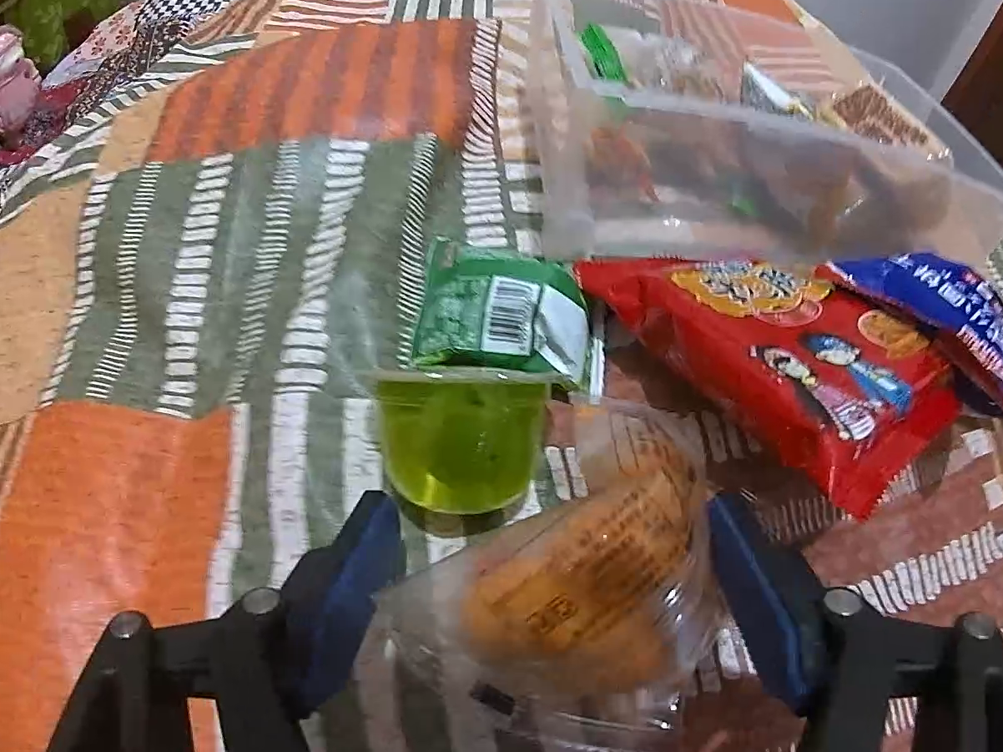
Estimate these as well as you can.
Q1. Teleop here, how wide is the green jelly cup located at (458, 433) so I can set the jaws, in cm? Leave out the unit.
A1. 4.4

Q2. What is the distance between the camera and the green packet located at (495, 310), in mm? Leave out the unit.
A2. 161

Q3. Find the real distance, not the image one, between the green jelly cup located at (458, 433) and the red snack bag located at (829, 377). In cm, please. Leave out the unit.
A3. 9.6

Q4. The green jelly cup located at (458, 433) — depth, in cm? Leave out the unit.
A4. 12.6

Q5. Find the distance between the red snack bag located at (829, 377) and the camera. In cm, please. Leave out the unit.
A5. 12.0

